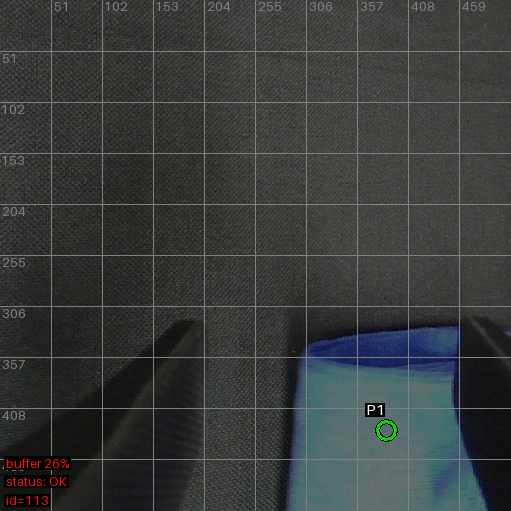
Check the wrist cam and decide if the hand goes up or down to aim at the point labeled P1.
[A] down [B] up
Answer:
A
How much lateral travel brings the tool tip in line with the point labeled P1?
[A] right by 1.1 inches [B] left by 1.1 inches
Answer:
A
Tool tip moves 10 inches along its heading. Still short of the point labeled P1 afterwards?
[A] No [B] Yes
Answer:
A
